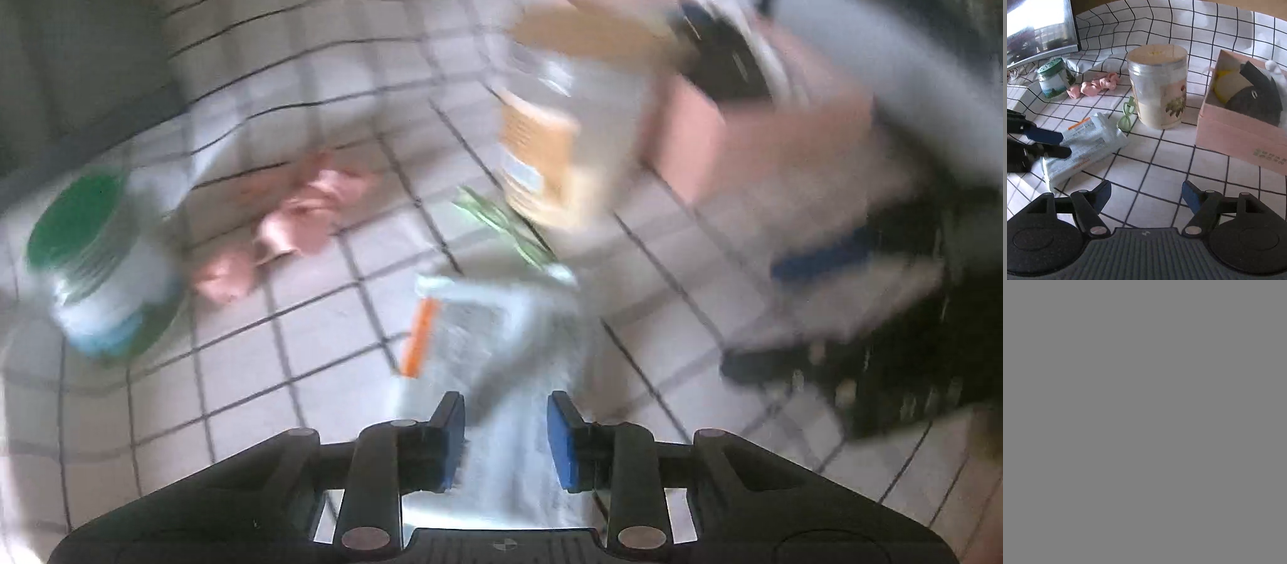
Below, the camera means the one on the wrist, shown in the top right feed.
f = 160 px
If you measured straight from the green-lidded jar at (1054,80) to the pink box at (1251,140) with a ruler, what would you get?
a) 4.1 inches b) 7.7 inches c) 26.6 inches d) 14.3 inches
d) 14.3 inches

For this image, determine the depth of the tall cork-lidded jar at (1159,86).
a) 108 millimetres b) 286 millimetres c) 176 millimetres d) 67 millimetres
c) 176 millimetres

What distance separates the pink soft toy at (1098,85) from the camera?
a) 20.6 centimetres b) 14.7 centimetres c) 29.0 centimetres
c) 29.0 centimetres

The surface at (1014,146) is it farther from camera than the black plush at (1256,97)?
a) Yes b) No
b) No

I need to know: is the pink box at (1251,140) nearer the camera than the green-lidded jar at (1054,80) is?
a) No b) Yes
b) Yes

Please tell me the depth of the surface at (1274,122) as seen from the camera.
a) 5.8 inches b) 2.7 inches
a) 5.8 inches

